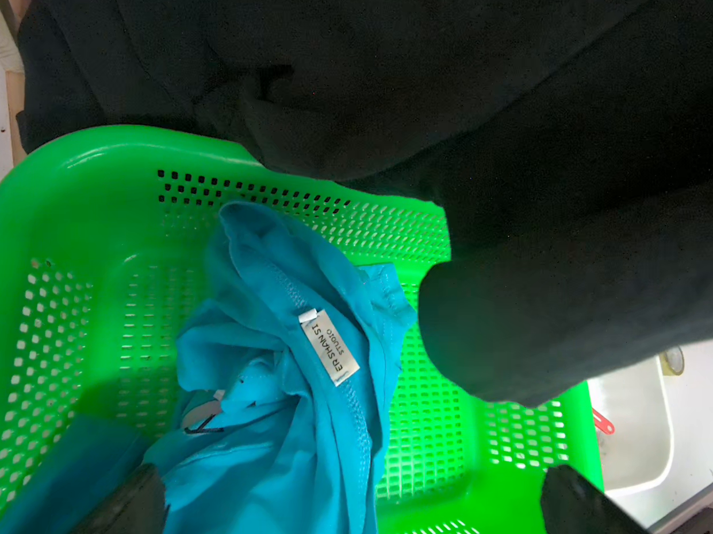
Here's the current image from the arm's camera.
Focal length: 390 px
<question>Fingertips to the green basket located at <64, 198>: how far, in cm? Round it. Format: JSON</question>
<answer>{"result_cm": 19}</answer>
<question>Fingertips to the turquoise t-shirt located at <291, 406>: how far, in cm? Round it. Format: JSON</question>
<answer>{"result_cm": 12}</answer>
